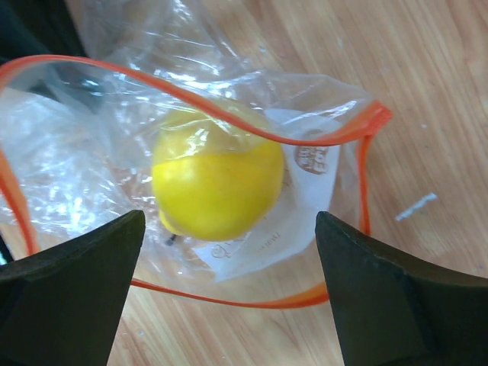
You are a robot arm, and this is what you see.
Operator: Where does the glossy yellow plastic fruit @ (217, 173) sit laterally compared with the fingertips, in inches? Positive means left.
Robot: +0.2
Operator: How far is the glossy yellow plastic fruit @ (217, 173) beyond where the jaws currently end, along the gripper axis, in inches?
Robot: 0.6
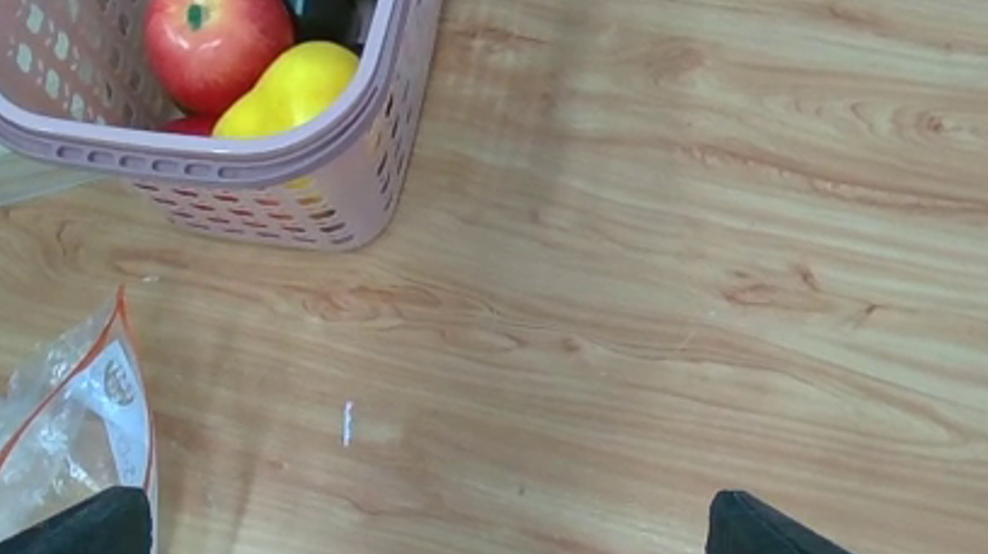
Operator: Where does the red apple @ (219, 25) sit laterally compared with the fingertips, in inches? Count left as positive.
Robot: +4.8
Operator: How far is the red apple @ (219, 25) beyond where the jaws currently end, along the gripper axis, in inches?
Robot: 14.9
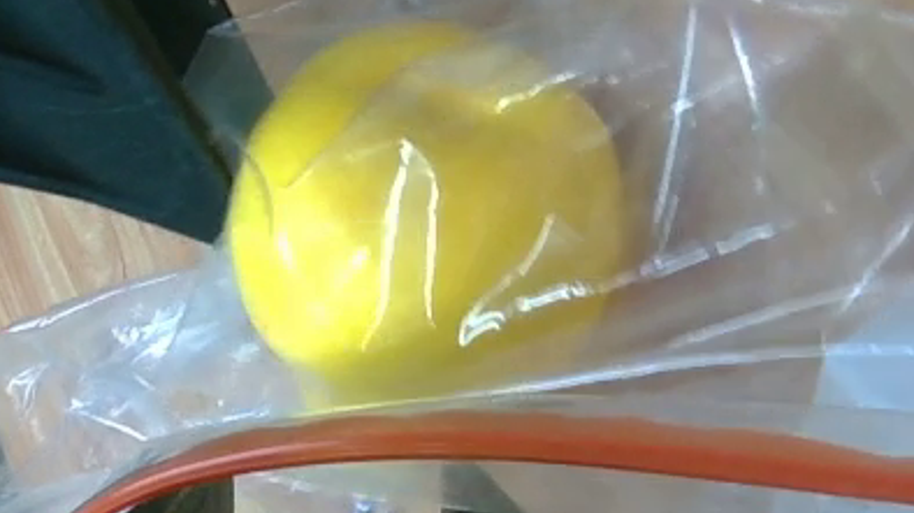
Operator: Where does the glossy yellow plastic fruit @ (430, 233) sit laterally compared with the fingertips, in inches? Use signs: + is left.
Robot: -0.6
Operator: How far is the glossy yellow plastic fruit @ (430, 233) beyond where the jaws currently end, along the gripper axis, in inches?
Robot: 1.0
